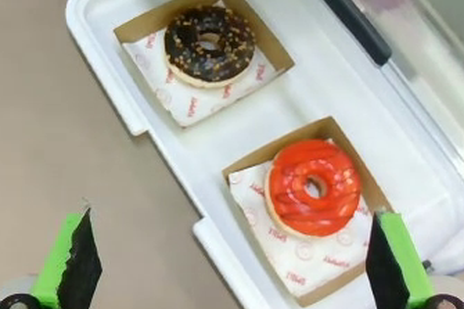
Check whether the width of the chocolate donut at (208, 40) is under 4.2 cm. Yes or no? No
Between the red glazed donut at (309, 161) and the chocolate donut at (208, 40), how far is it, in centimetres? 15.9 cm
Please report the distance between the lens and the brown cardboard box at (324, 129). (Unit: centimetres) 48.7 cm from the camera.
